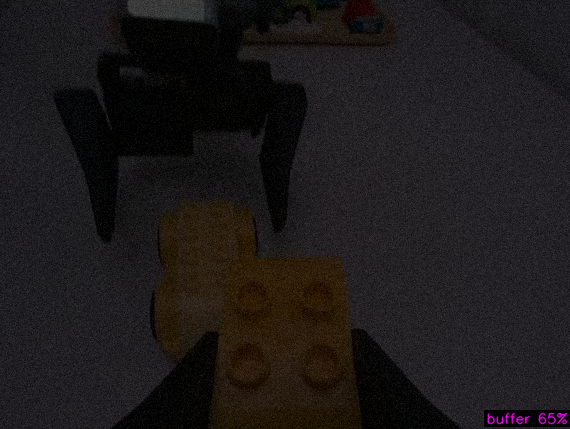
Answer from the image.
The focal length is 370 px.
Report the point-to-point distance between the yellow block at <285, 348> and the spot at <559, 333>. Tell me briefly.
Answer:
Just about 21.9 centimeters.
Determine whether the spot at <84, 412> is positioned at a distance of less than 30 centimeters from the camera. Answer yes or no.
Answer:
yes
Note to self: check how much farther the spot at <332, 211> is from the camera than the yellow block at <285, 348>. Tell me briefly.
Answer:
19.0 centimeters, approximately.
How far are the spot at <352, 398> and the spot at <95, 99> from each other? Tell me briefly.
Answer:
~19.2 centimeters
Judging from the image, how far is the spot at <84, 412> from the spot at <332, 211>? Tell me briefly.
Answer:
I'd say 19.2 centimeters.
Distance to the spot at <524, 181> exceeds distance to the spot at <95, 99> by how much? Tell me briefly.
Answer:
That's about 12.5 centimeters.
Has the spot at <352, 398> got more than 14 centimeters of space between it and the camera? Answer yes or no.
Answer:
no
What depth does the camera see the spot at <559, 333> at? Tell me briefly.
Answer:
Depth: 21.9 centimeters.
